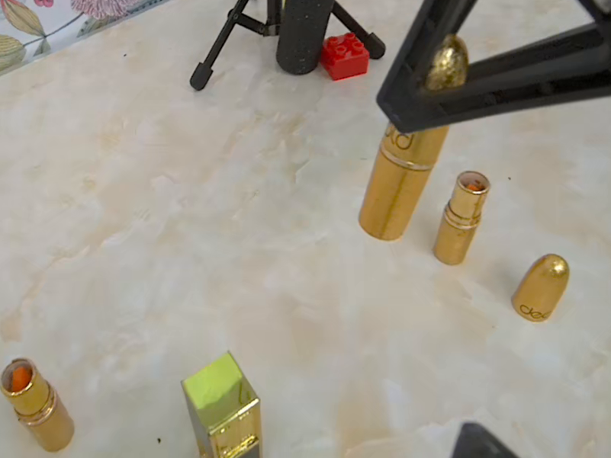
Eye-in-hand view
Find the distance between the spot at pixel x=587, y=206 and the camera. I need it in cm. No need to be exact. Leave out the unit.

38

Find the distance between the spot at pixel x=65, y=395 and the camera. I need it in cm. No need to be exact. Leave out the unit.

27

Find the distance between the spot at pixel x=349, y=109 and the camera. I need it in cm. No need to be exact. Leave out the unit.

43

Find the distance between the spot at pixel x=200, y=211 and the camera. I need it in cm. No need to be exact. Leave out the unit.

36

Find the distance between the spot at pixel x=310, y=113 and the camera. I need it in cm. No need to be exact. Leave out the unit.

43

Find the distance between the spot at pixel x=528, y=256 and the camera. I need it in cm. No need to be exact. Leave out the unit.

35

